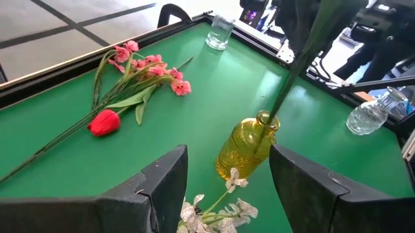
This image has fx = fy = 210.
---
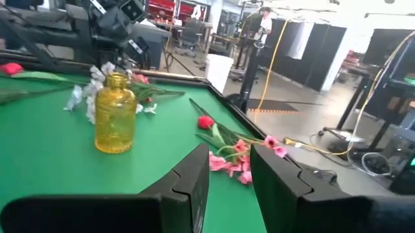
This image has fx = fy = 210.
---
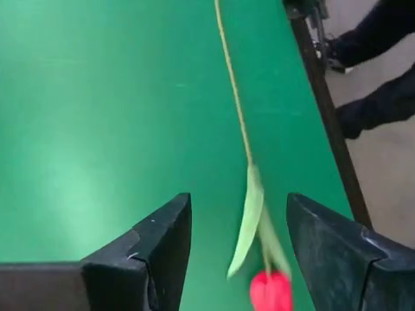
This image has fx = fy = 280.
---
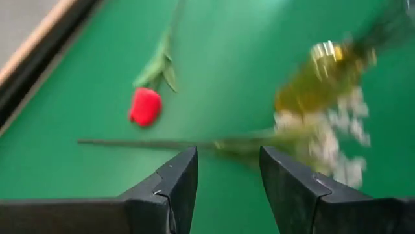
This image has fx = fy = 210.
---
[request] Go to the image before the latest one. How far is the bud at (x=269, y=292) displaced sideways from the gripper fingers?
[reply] The side offset from the fingertips to the bud at (x=269, y=292) works out to 0.041 m right.
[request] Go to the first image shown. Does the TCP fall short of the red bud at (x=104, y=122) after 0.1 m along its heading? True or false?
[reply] true
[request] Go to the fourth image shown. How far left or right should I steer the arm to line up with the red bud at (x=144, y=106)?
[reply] The horizontal offset in the image from the tool tip to the red bud at (x=144, y=106) is 0.090 m left.
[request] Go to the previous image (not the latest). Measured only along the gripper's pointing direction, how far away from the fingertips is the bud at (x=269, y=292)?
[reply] Along the tool axis, the bud at (x=269, y=292) sits beyond the tool tip by 0.102 m.
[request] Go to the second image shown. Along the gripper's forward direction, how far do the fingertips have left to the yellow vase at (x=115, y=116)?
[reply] The approach depth from the fingertips to the yellow vase at (x=115, y=116) is about 0.207 m.
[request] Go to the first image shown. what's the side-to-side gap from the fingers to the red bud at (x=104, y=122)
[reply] Measured left/right from the fingertips, the red bud at (x=104, y=122) sits 0.171 m left.
